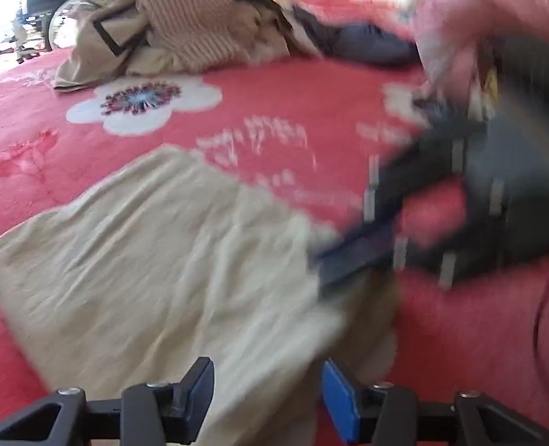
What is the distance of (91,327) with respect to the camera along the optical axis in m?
0.198

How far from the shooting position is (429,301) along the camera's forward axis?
0.224m

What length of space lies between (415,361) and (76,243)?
0.219 m

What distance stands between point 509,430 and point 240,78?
48.1 centimetres

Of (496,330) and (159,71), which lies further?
(159,71)

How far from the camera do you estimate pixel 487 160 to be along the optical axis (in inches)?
5.86

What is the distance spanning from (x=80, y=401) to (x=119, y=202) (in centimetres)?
20.1

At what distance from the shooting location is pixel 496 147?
0.146 meters

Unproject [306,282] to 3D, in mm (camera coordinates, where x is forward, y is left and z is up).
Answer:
(197, -16, -29)

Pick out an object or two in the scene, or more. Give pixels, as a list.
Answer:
- red floral blanket (275, 83)

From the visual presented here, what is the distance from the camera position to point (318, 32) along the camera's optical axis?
0.601 m

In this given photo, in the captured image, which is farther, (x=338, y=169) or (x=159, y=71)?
(x=159, y=71)

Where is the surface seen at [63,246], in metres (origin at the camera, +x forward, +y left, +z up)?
(0.239, 0.139, -0.012)

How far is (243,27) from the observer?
0.627 m

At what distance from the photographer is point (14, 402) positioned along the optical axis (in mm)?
193

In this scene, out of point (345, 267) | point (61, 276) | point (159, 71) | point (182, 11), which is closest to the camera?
point (345, 267)

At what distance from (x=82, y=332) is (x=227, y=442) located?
4.28 inches

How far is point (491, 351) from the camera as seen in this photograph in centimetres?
19.4
